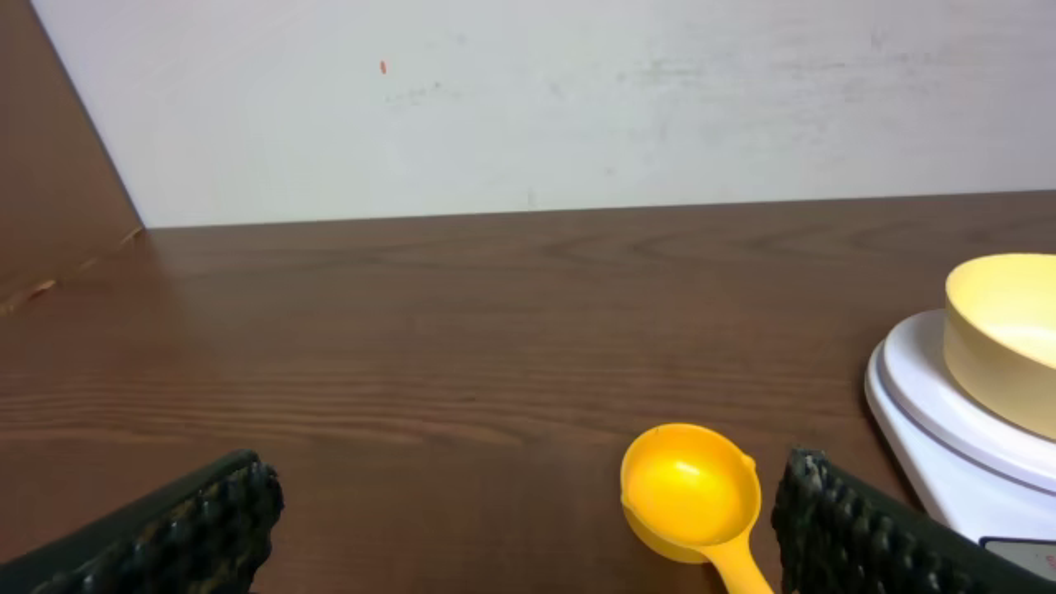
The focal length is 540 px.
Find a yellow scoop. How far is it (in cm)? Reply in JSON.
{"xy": [687, 472], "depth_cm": 28.8}
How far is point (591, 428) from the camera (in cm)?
32.7
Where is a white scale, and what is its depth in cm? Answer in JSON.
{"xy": [977, 462], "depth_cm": 25.0}
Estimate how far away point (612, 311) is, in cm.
43.5
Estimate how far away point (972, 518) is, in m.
0.232
